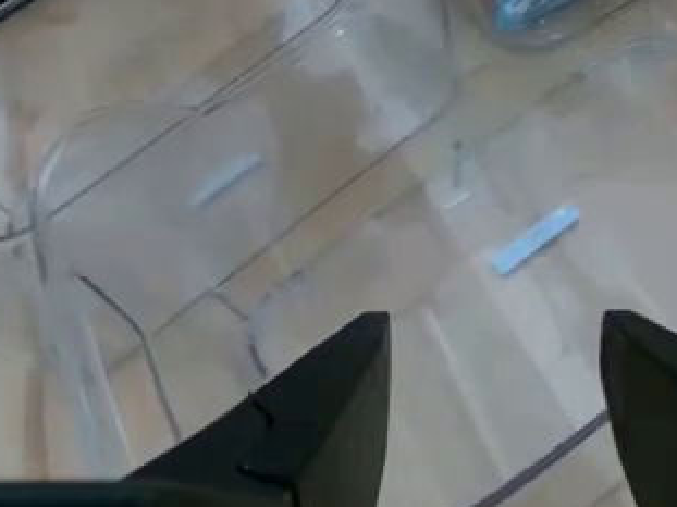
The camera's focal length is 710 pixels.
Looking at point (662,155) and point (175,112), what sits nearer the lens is point (662,155).
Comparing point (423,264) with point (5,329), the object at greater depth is point (5,329).
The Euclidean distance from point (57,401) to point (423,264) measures 16.8 centimeters.
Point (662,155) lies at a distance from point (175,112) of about 26.4 centimeters.
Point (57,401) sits 32.1 centimeters from the camera.
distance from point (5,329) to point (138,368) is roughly 8.8 centimeters
